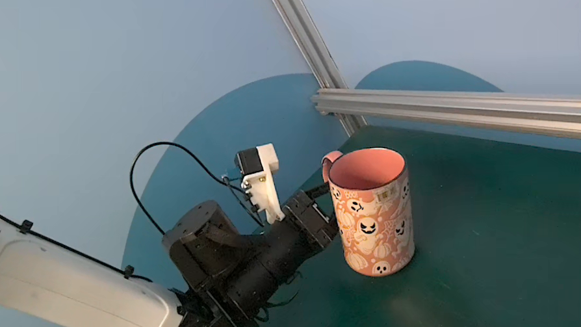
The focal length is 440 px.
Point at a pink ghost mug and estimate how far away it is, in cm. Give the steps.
Pixel: (379, 168)
Edge pixels: (336, 215), (410, 208)
Size in pixels = sqrt((410 - 336)**2 + (215 - 208)**2) = 74 px
True size ~ 7.9 cm
Depth = focal length * true size / size in pixels = 440 * 7.9 / 74 = 47.0 cm
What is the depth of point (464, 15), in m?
0.523
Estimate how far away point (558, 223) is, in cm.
44.8
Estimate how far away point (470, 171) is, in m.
0.582
